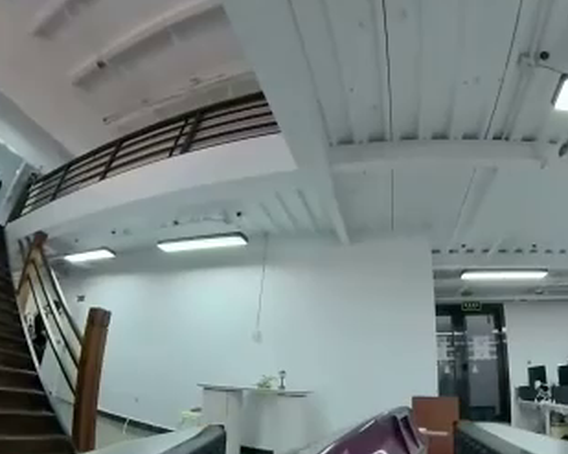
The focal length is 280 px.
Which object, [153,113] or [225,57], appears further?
[153,113]

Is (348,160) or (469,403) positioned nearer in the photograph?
(348,160)

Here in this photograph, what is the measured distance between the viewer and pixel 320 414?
233.0 cm

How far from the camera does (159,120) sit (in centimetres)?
664.0

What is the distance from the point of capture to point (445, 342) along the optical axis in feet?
14.436

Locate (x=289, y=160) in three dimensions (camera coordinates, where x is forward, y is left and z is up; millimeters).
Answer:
(2234, -36, 521)

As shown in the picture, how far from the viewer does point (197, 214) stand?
3308 millimetres

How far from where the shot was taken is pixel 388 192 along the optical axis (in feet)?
8.410

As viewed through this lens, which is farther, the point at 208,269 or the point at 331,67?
the point at 208,269

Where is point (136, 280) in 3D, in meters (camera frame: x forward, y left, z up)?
(4.040, 2.228, -0.716)

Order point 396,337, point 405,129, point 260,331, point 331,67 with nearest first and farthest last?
point 331,67
point 405,129
point 396,337
point 260,331

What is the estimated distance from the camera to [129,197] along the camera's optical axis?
282.0cm

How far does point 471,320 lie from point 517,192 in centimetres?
347.8

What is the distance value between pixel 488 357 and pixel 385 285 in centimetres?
349.7

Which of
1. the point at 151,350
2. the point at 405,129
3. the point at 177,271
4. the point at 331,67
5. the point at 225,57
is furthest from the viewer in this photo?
the point at 225,57

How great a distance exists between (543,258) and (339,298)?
310.7cm

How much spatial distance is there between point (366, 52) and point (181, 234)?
3.093m

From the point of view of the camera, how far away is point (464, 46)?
1.308m

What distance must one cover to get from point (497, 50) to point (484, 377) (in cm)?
528.2

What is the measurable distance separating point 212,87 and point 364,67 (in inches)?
198.12

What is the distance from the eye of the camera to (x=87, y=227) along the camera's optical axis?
335.8 cm

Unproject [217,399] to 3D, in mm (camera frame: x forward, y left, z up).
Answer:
(2264, 674, -1549)

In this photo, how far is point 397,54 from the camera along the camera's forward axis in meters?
1.470
